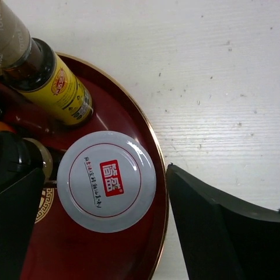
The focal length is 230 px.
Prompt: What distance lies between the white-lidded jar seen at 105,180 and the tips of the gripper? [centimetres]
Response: 1.2 centimetres.

